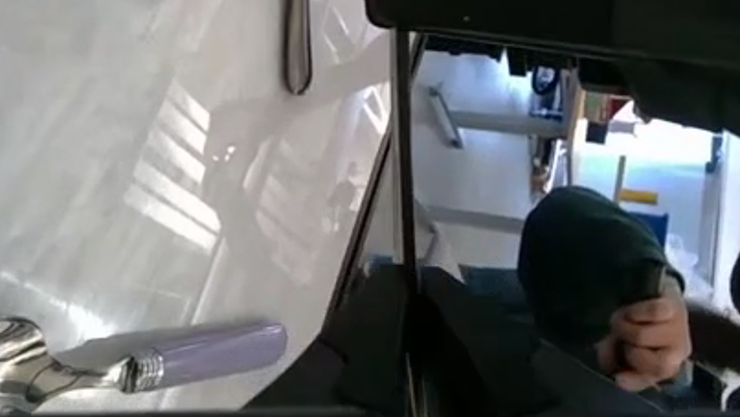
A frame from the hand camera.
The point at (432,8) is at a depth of 0.098m.
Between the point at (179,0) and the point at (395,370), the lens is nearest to the point at (395,370).
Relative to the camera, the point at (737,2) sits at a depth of 0.092m.
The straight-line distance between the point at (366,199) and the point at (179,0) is 0.191m.
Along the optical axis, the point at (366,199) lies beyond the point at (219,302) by 0.122m.
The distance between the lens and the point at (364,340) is 0.076m.
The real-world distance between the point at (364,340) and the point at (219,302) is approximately 0.159m.
